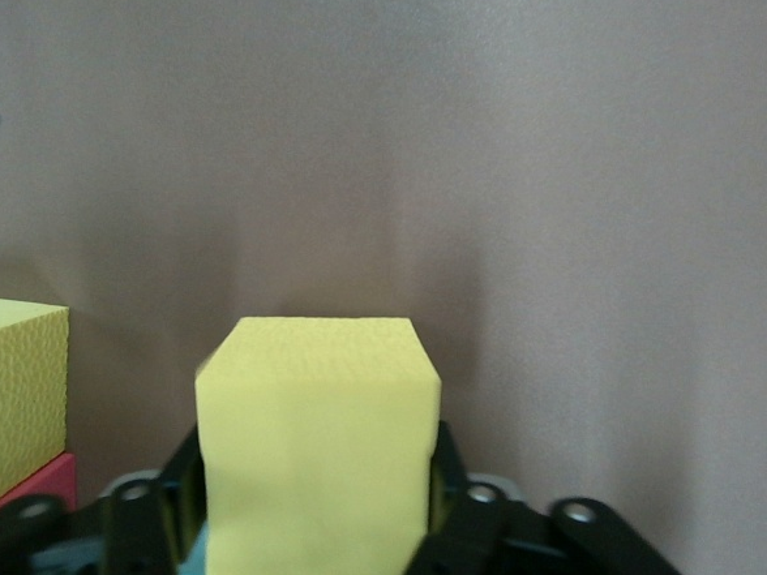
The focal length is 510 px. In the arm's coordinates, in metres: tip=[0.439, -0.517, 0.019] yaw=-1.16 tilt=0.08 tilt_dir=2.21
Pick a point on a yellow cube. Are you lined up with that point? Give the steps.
Yellow cube: pixel (318, 454)
Where the gripper would land: (322, 461)
Offset right in the picture ≈ 0.004 m
Offset up in the picture ≈ 0.020 m
Picture right, in the arm's axes = (cos(yaw), sin(yaw)) = (cos(-1.16), sin(-1.16)) = (0.399, -0.917)
Picture up, in the arm's axes = (-sin(yaw), cos(yaw)) = (0.917, 0.399)
Move = offset right × picture right + offset up × picture up = 0.004 × (0.399, -0.917) + 0.020 × (0.917, 0.399) = (0.020, 0.004) m
New position = tip + move = (0.439, -0.517) + (0.020, 0.004) = (0.459, -0.513) m
Length of the move = √(0.020² + 0.004²) = 0.02040 m
Lined up (within 0.02 m)? 0.02040 ≥ 0.02, so no
